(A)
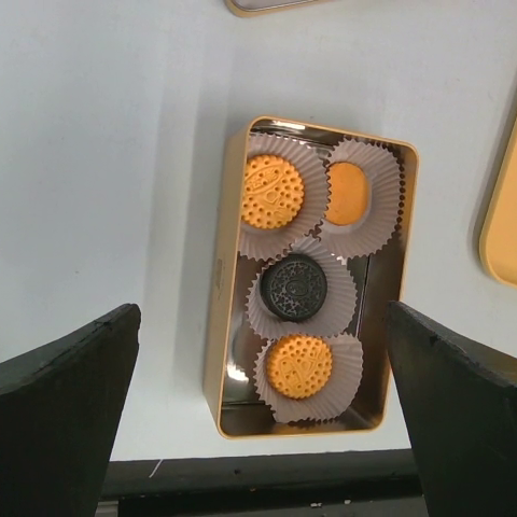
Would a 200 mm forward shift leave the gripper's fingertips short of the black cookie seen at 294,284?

Nope

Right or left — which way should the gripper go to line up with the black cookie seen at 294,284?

right

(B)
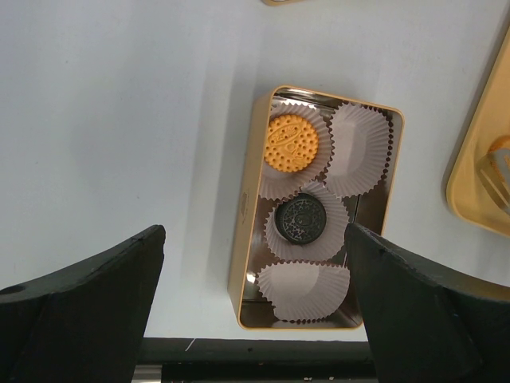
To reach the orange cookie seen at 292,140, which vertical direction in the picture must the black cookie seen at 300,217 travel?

up

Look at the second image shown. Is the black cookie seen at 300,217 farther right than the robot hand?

Yep

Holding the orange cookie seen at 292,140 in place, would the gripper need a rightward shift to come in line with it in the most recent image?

Yep

